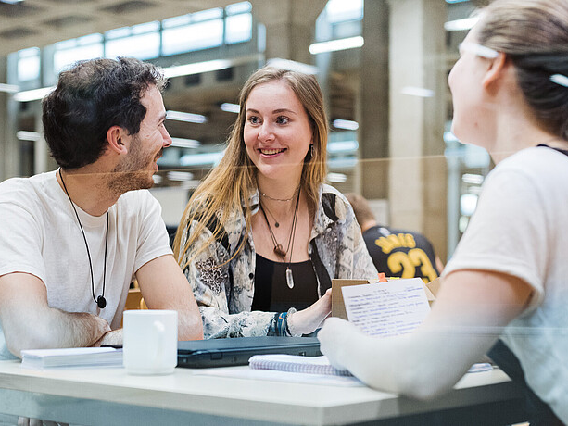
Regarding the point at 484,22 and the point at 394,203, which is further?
the point at 394,203

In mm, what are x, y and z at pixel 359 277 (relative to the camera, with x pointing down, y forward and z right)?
(166, 1940, 196)

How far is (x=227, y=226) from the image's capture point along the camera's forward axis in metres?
1.91

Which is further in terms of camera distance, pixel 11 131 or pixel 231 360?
pixel 11 131

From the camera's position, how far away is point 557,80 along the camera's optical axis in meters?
1.07

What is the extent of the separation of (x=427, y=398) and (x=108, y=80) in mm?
1230

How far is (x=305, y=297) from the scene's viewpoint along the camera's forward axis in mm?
1825

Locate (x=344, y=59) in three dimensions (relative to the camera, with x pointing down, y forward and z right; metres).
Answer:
(-0.41, 1.99, 0.16)

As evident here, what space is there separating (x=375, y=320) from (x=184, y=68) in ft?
4.17

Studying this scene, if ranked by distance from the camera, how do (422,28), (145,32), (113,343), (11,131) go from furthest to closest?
(11,131), (145,32), (422,28), (113,343)

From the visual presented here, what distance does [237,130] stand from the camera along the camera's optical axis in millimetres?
1986

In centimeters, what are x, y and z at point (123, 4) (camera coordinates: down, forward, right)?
(-68, 244, -52)

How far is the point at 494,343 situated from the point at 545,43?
439 millimetres

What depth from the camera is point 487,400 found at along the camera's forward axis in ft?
3.24

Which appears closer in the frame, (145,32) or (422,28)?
(422,28)

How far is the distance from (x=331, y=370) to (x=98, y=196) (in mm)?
883

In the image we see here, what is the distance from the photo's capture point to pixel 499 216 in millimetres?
894

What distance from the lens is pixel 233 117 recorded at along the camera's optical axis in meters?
2.04

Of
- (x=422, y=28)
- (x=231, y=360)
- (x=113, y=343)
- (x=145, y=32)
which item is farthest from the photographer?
(x=145, y=32)

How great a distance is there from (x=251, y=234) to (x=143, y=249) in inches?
11.3

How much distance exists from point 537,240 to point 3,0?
243 centimetres

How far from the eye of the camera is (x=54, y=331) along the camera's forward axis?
142cm

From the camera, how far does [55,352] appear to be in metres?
1.18
